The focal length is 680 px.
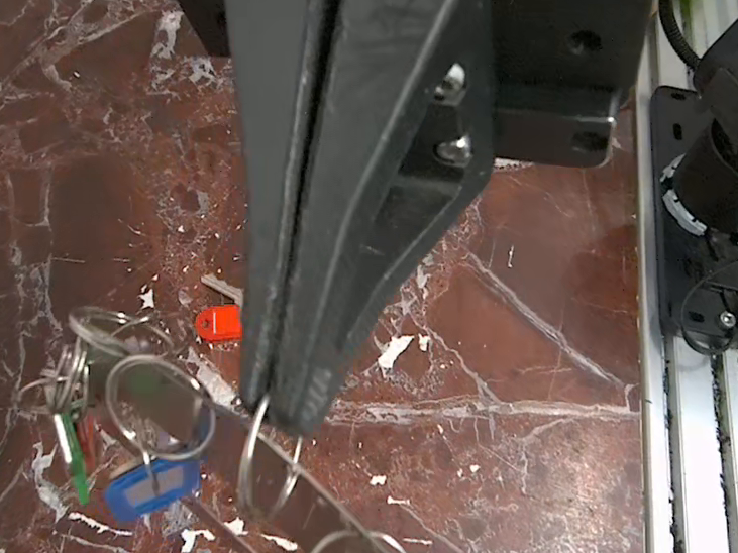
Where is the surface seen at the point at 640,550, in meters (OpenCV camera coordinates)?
(0.145, 0.137, 0.388)

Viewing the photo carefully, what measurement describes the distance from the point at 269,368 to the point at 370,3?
59 mm

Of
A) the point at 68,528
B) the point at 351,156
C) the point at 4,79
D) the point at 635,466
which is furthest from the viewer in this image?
the point at 4,79

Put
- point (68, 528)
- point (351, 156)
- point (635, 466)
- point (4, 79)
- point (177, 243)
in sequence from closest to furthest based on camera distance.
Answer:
point (351, 156), point (68, 528), point (635, 466), point (177, 243), point (4, 79)

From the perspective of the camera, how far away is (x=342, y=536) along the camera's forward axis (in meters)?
0.366

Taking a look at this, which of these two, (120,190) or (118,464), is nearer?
(118,464)

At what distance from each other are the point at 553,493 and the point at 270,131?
335mm

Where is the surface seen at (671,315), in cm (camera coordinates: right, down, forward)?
(18.9, 2.1, 44.5)

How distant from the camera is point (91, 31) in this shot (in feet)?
1.720

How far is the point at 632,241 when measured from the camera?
18.94 inches

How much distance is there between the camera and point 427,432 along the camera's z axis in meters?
0.405

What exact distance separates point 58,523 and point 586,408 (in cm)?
30.6

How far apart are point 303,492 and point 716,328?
0.893ft

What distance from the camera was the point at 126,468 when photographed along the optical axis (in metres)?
0.368

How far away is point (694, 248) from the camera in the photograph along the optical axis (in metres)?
0.470

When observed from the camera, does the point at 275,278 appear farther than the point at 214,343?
No

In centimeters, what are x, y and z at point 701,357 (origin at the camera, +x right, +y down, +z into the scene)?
(20.6, 4.6, 44.6)

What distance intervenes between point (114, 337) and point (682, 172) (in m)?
0.381

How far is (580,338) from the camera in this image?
0.443m

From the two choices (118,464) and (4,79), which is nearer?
(118,464)

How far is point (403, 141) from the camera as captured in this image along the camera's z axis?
4.47 inches

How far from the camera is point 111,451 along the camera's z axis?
38.1cm

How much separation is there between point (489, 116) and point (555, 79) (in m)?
0.017
